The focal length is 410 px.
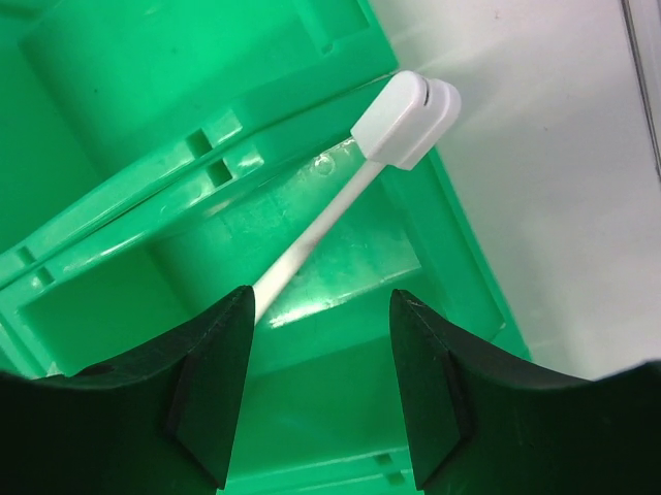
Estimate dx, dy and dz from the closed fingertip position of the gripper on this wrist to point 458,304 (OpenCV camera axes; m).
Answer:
(0.052, 0.003, 0.005)

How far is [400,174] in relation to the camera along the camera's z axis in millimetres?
147

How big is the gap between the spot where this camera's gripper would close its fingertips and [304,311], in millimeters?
76

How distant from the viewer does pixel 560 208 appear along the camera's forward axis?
17.5cm

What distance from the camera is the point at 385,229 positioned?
19.3 centimetres

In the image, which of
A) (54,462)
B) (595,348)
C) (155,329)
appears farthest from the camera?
(155,329)

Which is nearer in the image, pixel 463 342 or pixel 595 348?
pixel 463 342

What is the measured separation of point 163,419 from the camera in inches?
2.65

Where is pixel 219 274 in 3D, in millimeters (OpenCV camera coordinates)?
(-60, 16, 226)

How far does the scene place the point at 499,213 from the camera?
182mm

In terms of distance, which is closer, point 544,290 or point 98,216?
point 98,216

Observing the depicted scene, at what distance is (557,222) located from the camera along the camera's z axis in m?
0.177

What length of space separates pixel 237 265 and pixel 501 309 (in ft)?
0.437

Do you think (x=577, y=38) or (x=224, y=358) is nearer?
(x=224, y=358)

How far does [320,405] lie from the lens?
0.616 ft

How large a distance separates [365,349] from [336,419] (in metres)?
0.048

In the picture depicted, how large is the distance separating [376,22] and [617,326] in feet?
0.561

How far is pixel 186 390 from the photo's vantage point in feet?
0.256

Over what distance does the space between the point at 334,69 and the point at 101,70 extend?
0.137 m

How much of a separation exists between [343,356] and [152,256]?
0.395 feet

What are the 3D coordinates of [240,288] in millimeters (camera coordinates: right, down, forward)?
(-30, 15, 141)

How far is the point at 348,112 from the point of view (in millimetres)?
136

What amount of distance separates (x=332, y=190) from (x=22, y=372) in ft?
0.519

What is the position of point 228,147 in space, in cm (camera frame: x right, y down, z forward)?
(-3.0, -2.9, 12.1)

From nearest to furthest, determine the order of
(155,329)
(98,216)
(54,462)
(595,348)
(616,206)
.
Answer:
(54,462)
(98,216)
(616,206)
(595,348)
(155,329)

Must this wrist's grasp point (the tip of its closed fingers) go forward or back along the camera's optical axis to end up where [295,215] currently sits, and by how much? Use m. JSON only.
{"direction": "forward", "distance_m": 0.053}

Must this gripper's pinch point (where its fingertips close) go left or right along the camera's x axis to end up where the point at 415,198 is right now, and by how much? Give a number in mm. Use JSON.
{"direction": "right", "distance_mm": 35}
